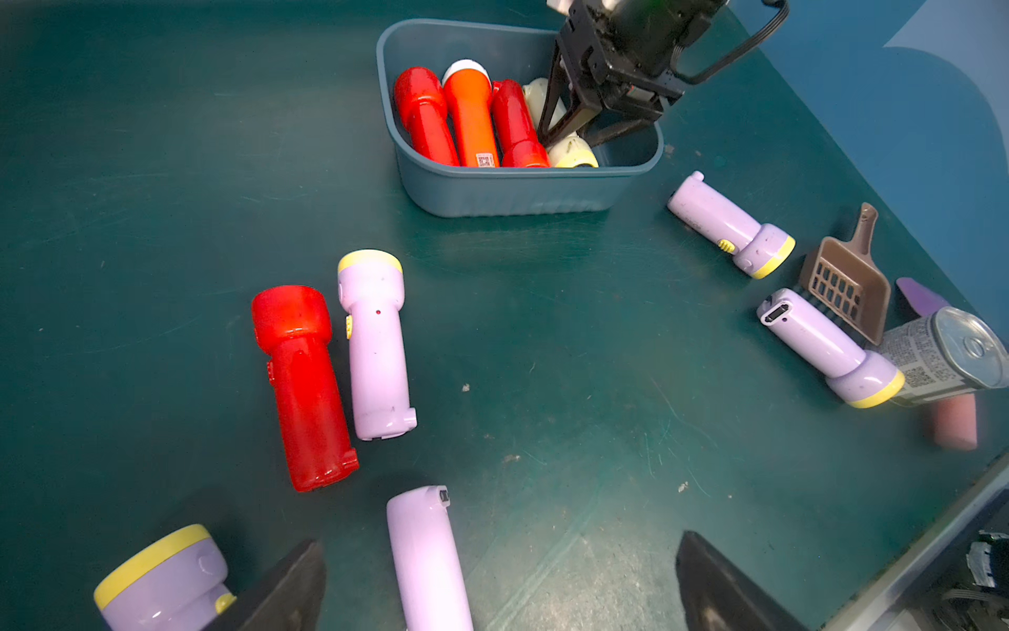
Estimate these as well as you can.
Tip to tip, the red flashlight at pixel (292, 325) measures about 11.5 centimetres.
